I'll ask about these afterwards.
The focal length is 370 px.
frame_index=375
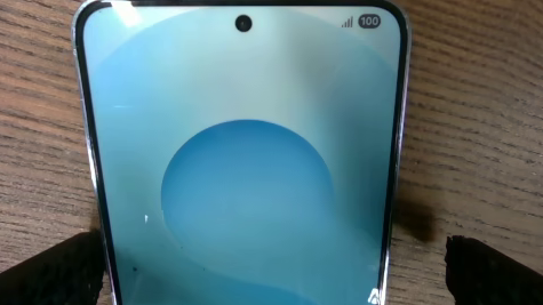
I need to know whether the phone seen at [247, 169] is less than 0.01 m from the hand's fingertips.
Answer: No.
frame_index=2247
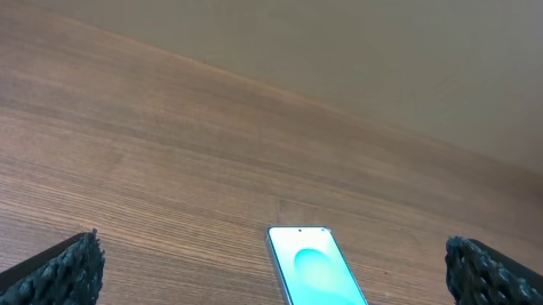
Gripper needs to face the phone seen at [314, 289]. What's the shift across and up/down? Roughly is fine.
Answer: 0.03 m right and 0.18 m down.
